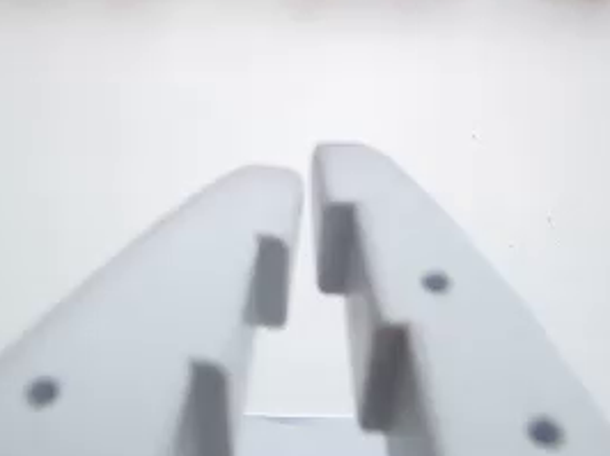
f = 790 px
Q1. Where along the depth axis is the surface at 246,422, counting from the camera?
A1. 21.9 cm.

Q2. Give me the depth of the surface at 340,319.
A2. 23.0 cm.

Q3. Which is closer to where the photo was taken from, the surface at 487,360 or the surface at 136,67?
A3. The surface at 487,360.

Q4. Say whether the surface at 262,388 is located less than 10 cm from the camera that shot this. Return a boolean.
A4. False

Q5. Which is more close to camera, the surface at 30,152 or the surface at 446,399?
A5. The surface at 446,399.

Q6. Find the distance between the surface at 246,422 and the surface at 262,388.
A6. 1.0 cm.

